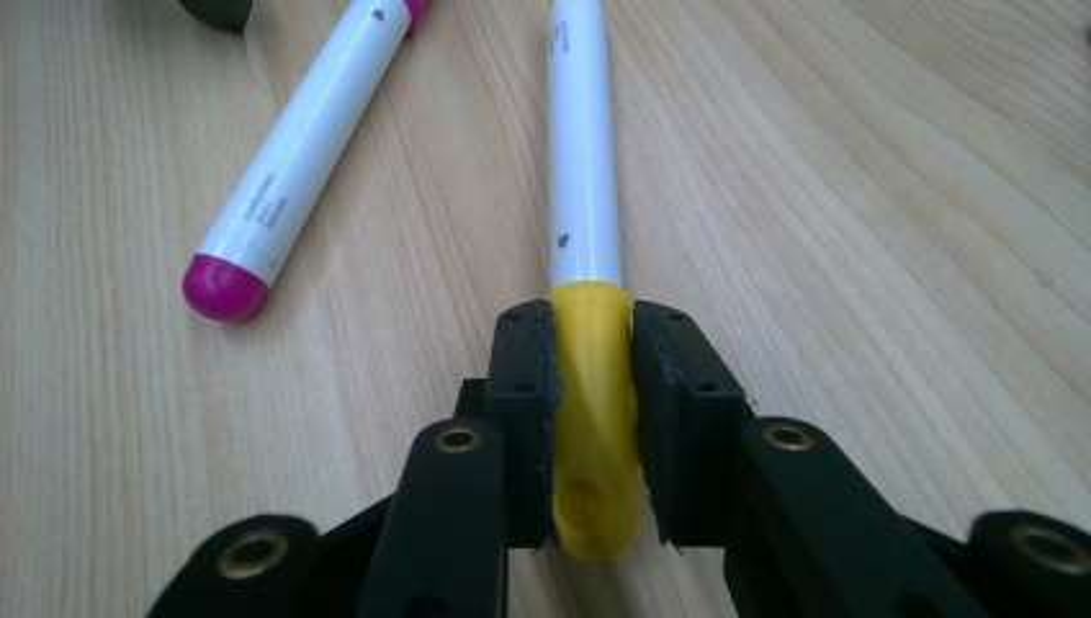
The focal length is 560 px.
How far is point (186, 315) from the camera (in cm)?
11.8
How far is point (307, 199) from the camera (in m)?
0.12
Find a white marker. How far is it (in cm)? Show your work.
Location: (243, 251)
Edges: (270, 133), (331, 167)
Span in the image = √((331 − 270)² + (167 − 133)²) = 70 px
True span ≈ 1.4 cm
Depth = focal length × true span ÷ span in the image = 560 × 1.4 ÷ 70 = 11.2 cm
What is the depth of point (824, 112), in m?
0.14
